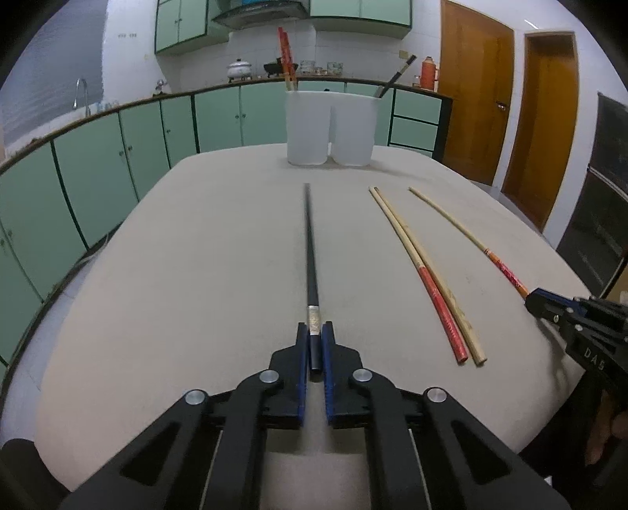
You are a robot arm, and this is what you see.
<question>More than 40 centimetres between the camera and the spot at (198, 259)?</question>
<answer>no</answer>
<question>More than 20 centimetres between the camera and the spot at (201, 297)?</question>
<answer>no</answer>
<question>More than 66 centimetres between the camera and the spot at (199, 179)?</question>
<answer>no</answer>
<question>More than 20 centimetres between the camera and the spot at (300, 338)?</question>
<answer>no</answer>
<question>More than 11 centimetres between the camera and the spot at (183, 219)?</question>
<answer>yes</answer>
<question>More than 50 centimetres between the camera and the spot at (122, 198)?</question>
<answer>yes</answer>
